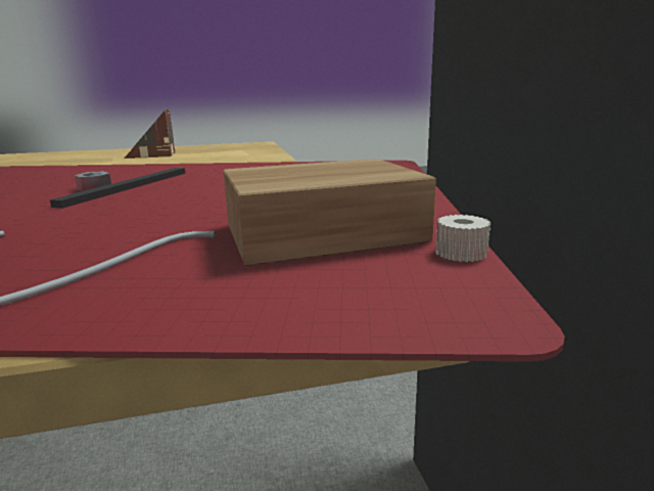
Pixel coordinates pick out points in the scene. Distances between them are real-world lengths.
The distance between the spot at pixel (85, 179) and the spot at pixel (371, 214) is 29.4 centimeters.
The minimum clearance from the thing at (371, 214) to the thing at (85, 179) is 18.5 centimeters.
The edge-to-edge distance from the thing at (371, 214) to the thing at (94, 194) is 15.1 centimeters.
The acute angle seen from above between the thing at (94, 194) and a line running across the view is 71 deg.
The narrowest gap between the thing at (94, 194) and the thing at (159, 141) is 16.5 centimeters.
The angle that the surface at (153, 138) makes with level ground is 90 deg.
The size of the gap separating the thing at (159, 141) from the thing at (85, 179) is 21.6 centimeters.
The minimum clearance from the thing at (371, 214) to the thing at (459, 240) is 0.9 centimeters.
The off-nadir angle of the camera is 71 deg.
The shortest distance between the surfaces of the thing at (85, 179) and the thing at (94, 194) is 1.0 centimeters.
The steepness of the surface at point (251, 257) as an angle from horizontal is 90 deg.
